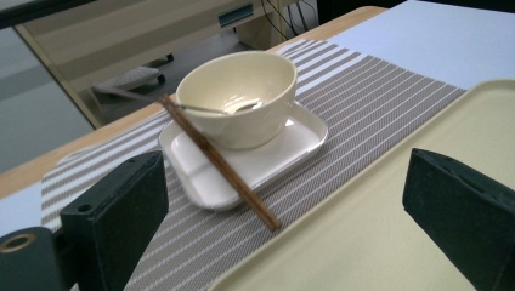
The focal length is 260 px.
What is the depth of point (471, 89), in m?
0.271
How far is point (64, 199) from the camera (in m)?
0.277
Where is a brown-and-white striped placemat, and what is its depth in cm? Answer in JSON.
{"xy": [374, 100], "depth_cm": 30.8}
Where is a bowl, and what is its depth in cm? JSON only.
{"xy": [245, 80], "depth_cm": 31.0}
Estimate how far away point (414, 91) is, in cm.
30.6
